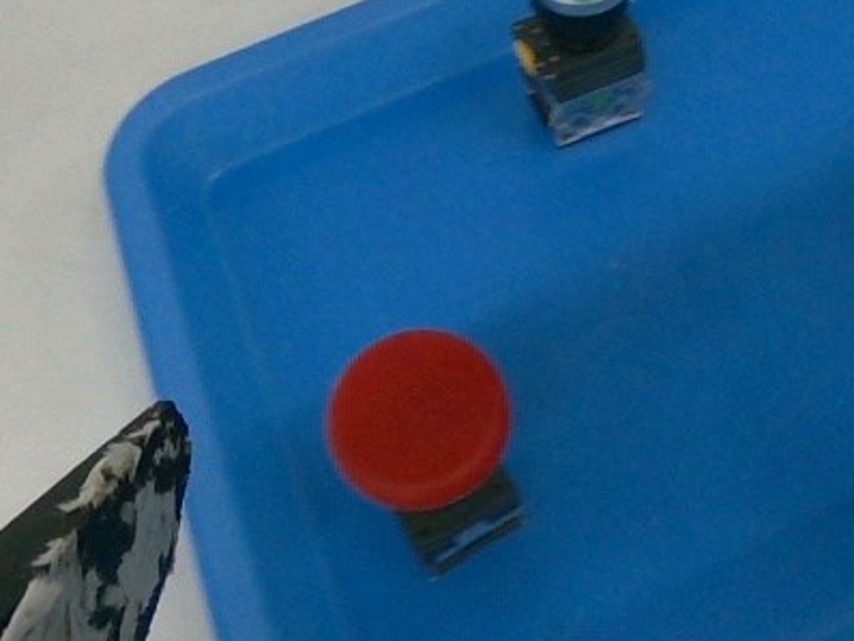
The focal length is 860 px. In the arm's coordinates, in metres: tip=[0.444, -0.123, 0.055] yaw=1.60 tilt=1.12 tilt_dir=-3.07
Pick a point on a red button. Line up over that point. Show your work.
Red button: at (419, 421)
Going straight down, the gripper lands at: (569, 622)
Error right in the picture ≈ -0.028 m
Error up in the picture ≈ 0.029 m
Picture right, in the arm's axes = (cos(yaw), sin(yaw)) = (cos(1.60), sin(1.60)) = (-0.029, 1.000)
Picture up, in the arm's axes = (-sin(yaw), cos(yaw)) = (-1.000, -0.029)
Move = error right × picture right + error up × picture up = -0.028 × (-0.029, 1.000) + 0.029 × (-1.000, -0.029) = (-0.028, -0.029) m
Goal = tip + move = (0.444, -0.123) + (-0.028, -0.029) = (0.416, -0.152) m
Length of the move = √((-0.028)² + (-0.029)²) = 0.040 m
Already lined up (within 0.02 m)? 0.040 ≥ 0.02, so no
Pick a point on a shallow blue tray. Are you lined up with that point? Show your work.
Shallow blue tray: at (153, 198)
Going straight down, the gripper lands at: (569, 622)
Error right in the picture ≈ -0.124 m
Error up in the picture ≈ 0.127 m
Picture right, in the arm's axes = (cos(yaw), sin(yaw)) = (cos(1.60), sin(1.60)) = (-0.029, 1.000)
Picture up, in the arm's axes = (-sin(yaw), cos(yaw)) = (-1.000, -0.029)
Move = error right × picture right + error up × picture up = -0.124 × (-0.029, 1.000) + 0.127 × (-1.000, -0.029) = (-0.123, -0.128) m
Goal = tip + move = (0.444, -0.123) + (-0.123, -0.128) = (0.321, -0.251) m
Length of the move = √((-0.123)² + (-0.128)²) = 0.178 m
Lined up (within 0.02 m)? 0.178 ≥ 0.02, so no
